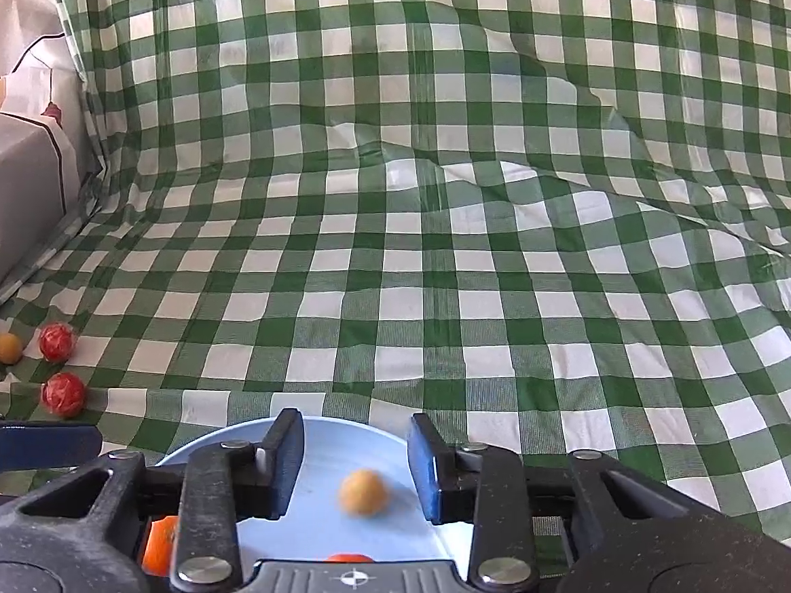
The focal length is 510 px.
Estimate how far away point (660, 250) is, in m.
0.399
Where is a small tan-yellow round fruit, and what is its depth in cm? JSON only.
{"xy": [362, 493], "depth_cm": 25.2}
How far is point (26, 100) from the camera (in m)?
0.487
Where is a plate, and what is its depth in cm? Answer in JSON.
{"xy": [314, 530], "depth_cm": 25.3}
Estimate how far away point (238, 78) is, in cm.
54.0
